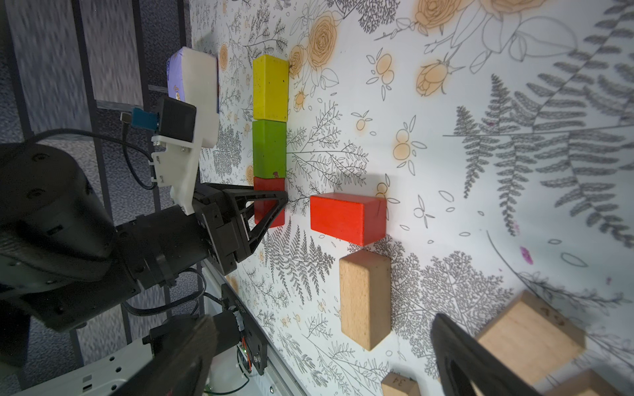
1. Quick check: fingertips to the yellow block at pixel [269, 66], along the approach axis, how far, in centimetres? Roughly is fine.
20
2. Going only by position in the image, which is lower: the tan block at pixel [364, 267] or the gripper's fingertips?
the gripper's fingertips
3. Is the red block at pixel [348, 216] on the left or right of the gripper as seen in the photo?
right
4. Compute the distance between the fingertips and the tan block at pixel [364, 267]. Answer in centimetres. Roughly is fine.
7
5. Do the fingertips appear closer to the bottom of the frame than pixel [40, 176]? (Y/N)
Y
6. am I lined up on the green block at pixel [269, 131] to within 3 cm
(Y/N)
N
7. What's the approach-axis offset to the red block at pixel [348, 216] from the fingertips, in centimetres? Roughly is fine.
8
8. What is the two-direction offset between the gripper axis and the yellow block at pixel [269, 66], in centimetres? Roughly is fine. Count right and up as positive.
-6, 10
